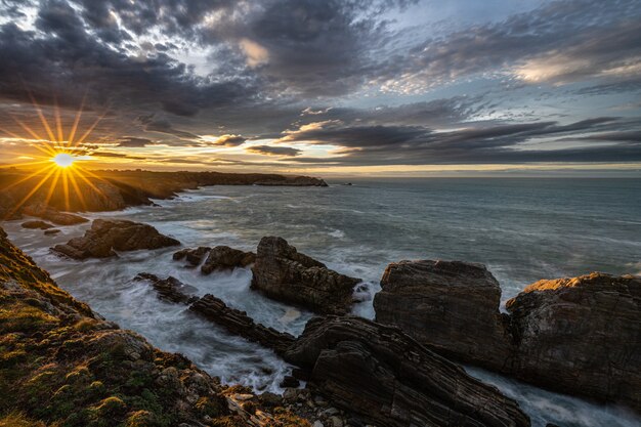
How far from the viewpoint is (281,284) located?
72.9 feet

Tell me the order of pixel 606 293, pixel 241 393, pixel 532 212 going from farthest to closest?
pixel 532 212, pixel 606 293, pixel 241 393

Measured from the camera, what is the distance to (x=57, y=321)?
9.54m

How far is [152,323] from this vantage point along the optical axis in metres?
18.5

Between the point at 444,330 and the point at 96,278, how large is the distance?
2897 centimetres

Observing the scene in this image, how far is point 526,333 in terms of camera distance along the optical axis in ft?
47.3

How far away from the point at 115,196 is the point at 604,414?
83.7 meters

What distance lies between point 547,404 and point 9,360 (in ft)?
65.7

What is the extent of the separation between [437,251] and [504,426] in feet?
93.2

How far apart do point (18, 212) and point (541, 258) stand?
8398 centimetres

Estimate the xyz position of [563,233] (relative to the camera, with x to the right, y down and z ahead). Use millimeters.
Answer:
(41351, 3482, 47906)

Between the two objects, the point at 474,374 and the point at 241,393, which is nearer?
the point at 241,393

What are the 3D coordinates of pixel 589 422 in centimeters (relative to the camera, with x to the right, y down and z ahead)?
(1161, 902, 1217)

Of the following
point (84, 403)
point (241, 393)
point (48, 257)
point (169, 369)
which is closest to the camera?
point (84, 403)

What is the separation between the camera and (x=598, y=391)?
13.1 metres

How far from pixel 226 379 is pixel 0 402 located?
8.59 meters

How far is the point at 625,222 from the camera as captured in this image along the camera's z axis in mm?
58219

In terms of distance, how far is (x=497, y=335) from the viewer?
1471cm

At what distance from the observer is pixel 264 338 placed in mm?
16641

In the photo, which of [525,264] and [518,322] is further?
[525,264]

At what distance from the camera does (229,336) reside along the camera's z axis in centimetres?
1736

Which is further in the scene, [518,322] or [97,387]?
[518,322]

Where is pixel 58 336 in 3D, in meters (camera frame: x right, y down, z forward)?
(-8.06, 3.79, 8.68)
